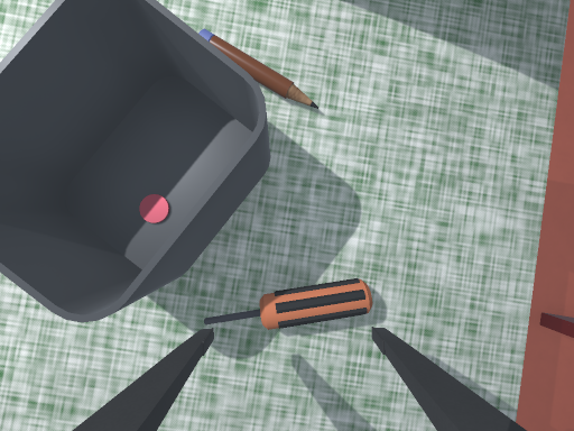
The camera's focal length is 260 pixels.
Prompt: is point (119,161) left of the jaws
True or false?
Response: true

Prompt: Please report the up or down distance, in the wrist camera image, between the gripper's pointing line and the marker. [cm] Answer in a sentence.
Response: Moving 15.1 centimeters up aligns it.

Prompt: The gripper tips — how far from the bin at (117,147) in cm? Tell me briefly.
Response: About 16.4 centimeters from the bin.

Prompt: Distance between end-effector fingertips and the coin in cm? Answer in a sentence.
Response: I'd put it at 12.1 centimeters.

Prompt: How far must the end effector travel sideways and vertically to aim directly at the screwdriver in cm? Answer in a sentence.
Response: It needs 1.0 centimeters right and 0.1 centimeters up.

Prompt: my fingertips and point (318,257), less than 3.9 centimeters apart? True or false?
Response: false

